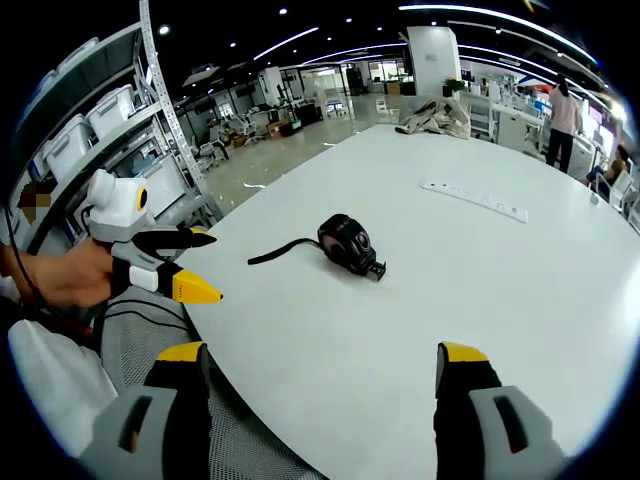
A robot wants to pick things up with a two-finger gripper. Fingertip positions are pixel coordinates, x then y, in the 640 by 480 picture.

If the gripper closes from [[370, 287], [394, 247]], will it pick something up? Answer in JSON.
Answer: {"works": false, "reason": "slips"}

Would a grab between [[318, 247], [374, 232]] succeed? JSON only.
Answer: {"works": true}

